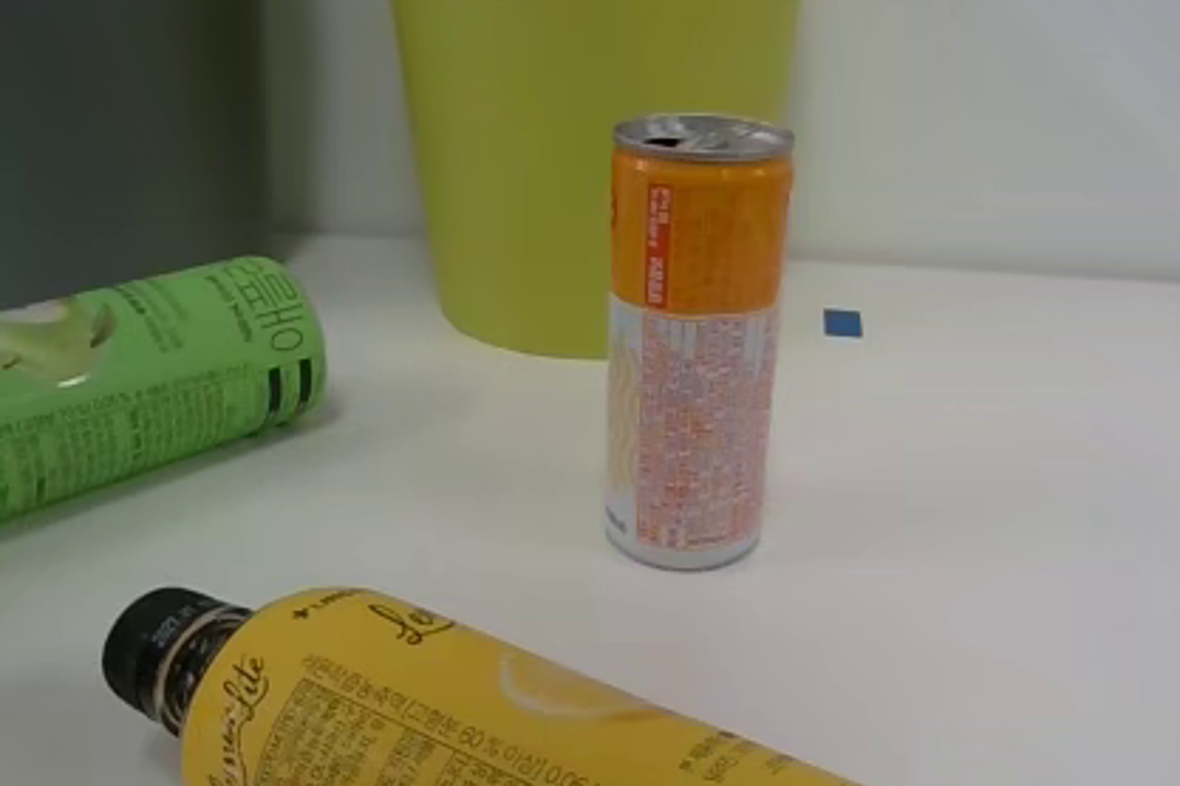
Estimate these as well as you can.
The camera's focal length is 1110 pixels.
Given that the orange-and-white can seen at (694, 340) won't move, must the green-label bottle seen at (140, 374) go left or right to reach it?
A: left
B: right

B

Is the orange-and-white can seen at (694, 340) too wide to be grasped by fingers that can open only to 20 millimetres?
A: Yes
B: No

A

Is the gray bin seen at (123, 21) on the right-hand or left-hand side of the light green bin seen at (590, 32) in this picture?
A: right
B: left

B

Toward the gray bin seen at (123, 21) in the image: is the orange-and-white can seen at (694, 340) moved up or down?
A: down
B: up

B

